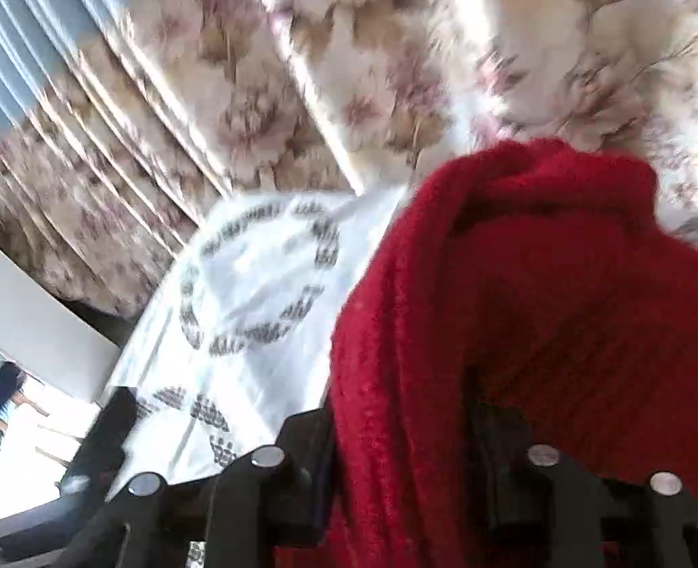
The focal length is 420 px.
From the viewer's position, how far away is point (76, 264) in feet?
4.53

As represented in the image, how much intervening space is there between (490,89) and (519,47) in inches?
1.98

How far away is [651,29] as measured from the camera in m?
0.26

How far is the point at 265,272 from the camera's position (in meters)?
0.36

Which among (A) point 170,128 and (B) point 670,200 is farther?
(A) point 170,128

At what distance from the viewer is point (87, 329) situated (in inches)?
59.55

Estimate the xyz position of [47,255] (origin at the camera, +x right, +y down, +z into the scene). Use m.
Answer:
(-1.187, -0.097, 1.312)

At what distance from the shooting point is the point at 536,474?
65 mm

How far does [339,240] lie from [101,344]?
1.66 metres

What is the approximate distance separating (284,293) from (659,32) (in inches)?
16.70

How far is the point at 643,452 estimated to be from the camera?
94 mm

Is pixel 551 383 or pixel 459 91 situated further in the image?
pixel 459 91

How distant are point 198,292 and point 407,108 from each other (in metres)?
0.34

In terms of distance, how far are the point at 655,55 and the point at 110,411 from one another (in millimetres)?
488

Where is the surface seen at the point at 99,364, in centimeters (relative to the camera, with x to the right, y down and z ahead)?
(-110.7, 35.7, 156.9)

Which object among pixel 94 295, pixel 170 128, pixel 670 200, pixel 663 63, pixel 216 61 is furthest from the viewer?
pixel 94 295

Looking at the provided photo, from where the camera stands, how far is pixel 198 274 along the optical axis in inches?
15.64

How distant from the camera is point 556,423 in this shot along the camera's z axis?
10.5 centimetres

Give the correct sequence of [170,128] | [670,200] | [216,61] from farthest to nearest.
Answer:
1. [170,128]
2. [216,61]
3. [670,200]

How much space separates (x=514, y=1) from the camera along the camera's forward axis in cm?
24.7

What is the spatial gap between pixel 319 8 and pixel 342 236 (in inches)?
10.17

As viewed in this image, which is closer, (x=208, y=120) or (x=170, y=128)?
(x=208, y=120)

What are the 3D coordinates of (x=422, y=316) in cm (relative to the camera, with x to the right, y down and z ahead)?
(1.6, 0.7, 8.9)
